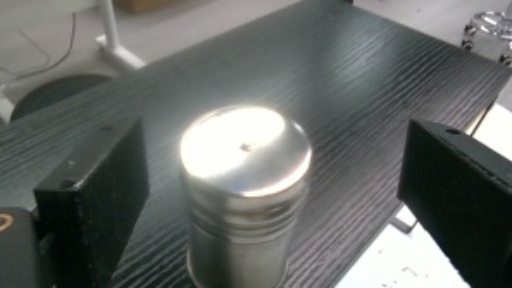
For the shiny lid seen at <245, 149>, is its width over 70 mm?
no
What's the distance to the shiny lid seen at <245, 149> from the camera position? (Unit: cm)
Depth: 10.9 cm.
